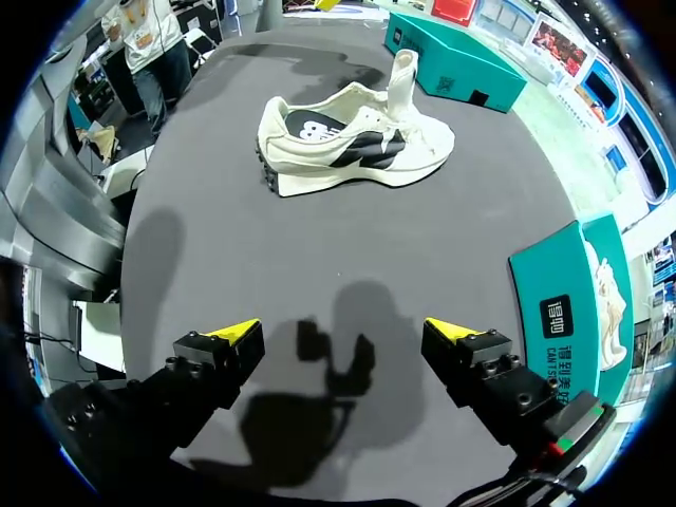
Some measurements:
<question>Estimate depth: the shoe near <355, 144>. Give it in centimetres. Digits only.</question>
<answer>23.4</answer>
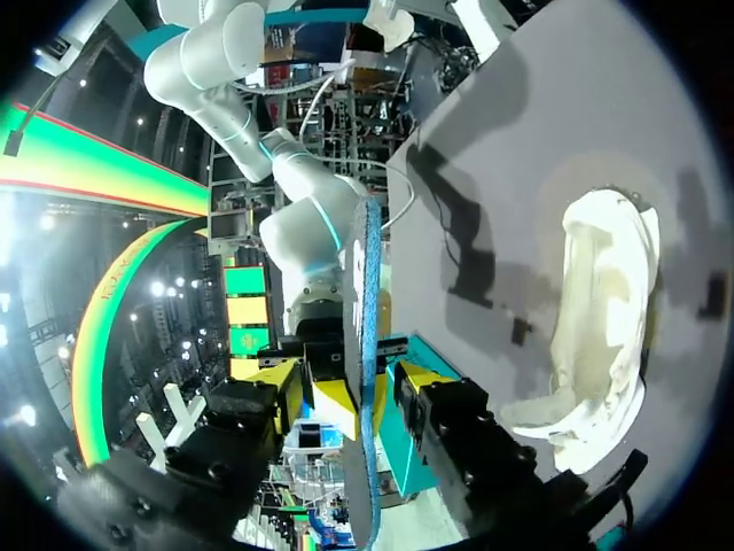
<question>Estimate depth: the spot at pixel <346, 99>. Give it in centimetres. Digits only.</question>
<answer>222.5</answer>
